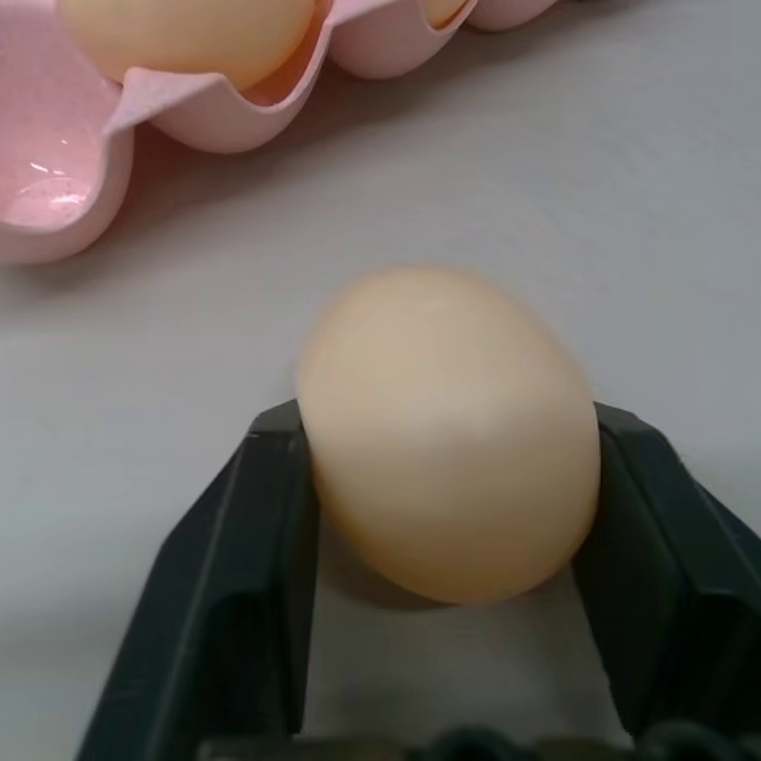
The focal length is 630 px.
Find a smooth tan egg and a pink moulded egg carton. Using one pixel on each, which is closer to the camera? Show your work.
Smooth tan egg: at (449, 436), depth ≈ 7.1 cm
Pink moulded egg carton: at (10, 173), depth ≈ 12.1 cm
Comparison: 7.1 < 12.1
Closer to the camera: smooth tan egg
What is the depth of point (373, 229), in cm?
13.2
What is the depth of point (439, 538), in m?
0.07
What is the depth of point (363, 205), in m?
0.14
